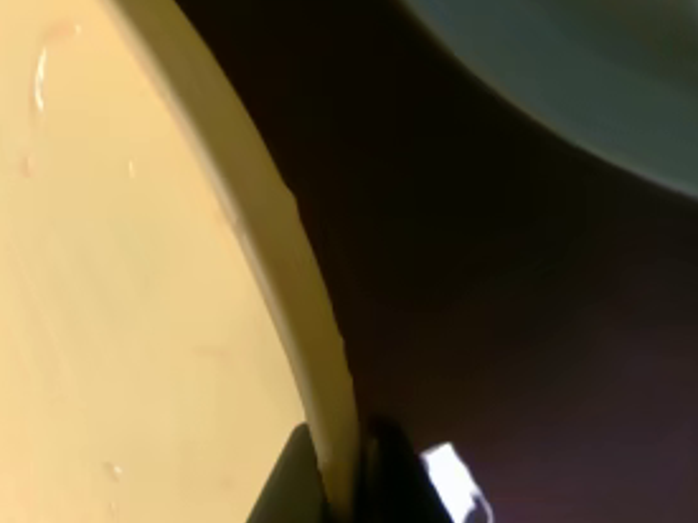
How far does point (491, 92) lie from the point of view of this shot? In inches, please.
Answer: 5.9 in.
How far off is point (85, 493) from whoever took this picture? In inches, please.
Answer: Its depth is about 4.7 in.
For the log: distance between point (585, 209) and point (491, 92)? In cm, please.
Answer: I'd say 2.8 cm.
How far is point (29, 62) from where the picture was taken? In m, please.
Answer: I'd estimate 0.097 m.
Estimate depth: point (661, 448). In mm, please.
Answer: Somewhere near 158 mm.
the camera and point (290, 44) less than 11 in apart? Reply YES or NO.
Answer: YES
